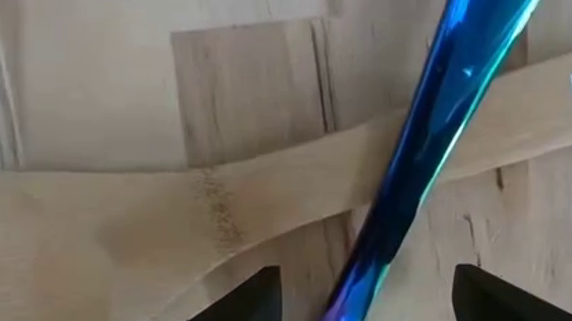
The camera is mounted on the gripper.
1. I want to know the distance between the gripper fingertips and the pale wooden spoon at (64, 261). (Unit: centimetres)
approx. 9.3 cm
